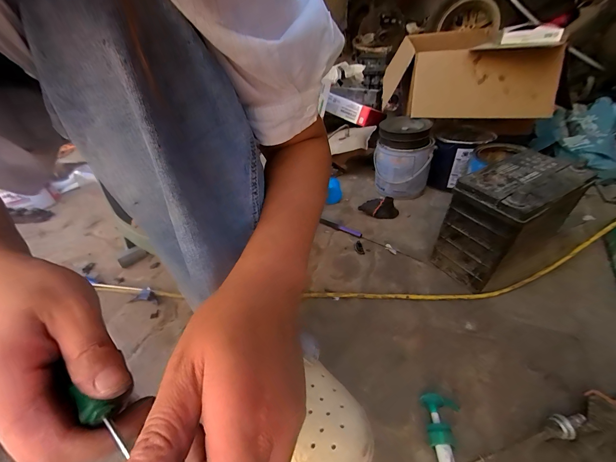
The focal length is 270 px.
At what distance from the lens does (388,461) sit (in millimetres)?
349

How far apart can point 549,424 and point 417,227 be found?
44.7 cm

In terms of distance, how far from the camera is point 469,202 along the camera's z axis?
0.457 m

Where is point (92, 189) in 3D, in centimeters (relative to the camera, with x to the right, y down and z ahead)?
(-82.1, -15.8, 102.3)

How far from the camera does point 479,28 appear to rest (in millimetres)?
2052

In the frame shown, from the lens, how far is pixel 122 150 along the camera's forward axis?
0.619ft

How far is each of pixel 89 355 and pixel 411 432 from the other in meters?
0.400

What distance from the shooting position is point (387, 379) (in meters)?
0.426

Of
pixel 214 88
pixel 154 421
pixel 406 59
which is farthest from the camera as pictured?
pixel 406 59

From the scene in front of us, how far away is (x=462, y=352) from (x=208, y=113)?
50.1cm

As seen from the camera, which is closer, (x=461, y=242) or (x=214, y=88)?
(x=214, y=88)

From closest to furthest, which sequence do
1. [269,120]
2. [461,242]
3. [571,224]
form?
1. [269,120]
2. [461,242]
3. [571,224]

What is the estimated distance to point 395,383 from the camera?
0.420 metres

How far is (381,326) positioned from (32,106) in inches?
25.44

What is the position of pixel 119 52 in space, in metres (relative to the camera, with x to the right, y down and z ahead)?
(-0.103, -0.097, 0.146)

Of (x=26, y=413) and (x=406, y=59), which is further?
(x=406, y=59)

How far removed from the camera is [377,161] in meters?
0.810

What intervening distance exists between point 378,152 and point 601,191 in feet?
1.988

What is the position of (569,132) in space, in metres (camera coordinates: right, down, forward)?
(0.813, -0.306, 0.837)

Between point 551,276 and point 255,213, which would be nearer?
point 255,213

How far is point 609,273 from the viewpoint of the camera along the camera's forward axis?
51.8 centimetres

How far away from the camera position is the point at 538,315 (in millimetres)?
481
